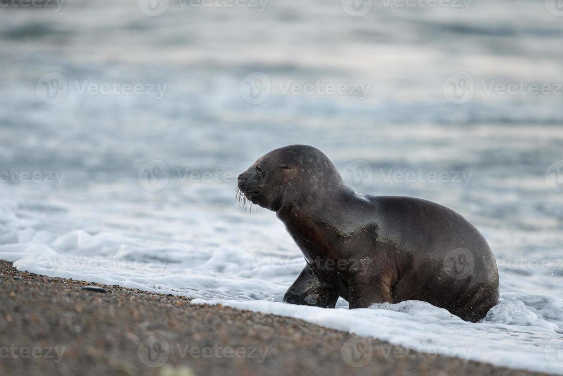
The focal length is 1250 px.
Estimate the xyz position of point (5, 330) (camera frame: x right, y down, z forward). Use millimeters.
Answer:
(-1487, 767, 6742)

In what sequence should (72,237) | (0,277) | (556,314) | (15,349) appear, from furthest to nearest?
(72,237) → (556,314) → (0,277) → (15,349)

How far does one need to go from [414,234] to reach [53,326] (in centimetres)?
455

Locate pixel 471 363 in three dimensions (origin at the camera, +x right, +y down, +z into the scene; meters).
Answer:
(1.18, 1.09, 7.78)

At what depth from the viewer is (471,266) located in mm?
10953

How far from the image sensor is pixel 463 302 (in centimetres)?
1096

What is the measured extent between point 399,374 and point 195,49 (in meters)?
42.5

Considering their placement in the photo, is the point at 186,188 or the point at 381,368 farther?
the point at 186,188

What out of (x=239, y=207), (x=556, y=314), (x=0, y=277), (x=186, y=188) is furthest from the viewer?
(x=186, y=188)

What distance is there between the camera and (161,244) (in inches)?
651

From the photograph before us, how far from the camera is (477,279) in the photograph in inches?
432

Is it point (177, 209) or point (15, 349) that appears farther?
point (177, 209)

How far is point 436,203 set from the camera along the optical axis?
1134cm

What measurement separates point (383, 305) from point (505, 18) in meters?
40.5

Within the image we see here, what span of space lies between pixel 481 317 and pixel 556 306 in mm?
1948

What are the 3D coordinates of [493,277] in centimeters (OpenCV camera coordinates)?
(190, 80, 1123)

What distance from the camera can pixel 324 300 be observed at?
11187 mm

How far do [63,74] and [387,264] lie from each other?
35.9 m

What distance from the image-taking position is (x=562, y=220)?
69.1 ft

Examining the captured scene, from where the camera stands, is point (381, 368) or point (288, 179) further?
point (288, 179)

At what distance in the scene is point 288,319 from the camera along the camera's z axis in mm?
9000

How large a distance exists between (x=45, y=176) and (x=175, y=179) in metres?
2.71

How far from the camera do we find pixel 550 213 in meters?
21.9
